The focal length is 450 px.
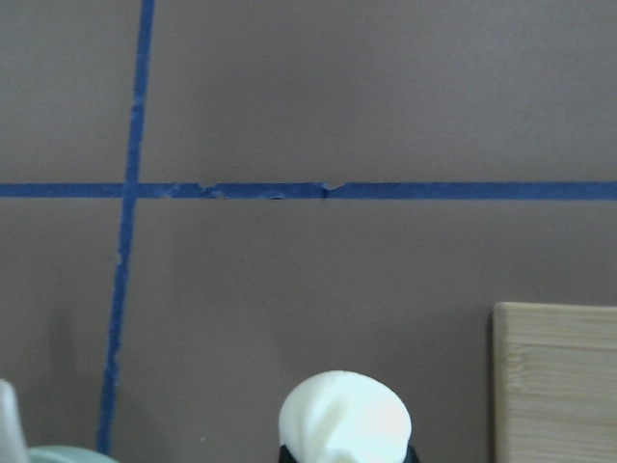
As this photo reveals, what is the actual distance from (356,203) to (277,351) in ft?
0.316

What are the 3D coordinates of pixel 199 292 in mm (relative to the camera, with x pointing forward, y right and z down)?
(269, -67, 38)

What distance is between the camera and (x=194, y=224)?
27.6 centimetres

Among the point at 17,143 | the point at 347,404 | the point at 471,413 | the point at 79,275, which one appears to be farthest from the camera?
the point at 17,143

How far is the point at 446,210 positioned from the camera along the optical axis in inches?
9.72

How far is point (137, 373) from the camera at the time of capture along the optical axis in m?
0.268

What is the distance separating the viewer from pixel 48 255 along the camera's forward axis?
0.294 metres

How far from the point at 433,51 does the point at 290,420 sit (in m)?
0.219

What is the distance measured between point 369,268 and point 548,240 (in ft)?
0.309

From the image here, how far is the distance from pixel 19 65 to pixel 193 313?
0.230 meters

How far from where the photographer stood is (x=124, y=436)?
26.4 cm

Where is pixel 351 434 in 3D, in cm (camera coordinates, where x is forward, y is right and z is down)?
(13.7, 1.3, 6.3)

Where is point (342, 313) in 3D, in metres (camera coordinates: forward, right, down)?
(0.250, 0.018, 0.046)

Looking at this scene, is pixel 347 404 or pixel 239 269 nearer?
pixel 347 404

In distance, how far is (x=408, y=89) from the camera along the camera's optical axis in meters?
0.263

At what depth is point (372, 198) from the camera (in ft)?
0.841

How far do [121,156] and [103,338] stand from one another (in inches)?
4.61

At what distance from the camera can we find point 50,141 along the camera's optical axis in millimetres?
308

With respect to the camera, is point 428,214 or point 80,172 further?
point 80,172

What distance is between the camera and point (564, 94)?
0.244 metres

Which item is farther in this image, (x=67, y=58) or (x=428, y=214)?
(x=67, y=58)

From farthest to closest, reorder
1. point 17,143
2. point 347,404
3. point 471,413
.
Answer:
point 17,143
point 471,413
point 347,404

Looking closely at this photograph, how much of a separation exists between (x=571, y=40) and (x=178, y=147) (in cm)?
24.0
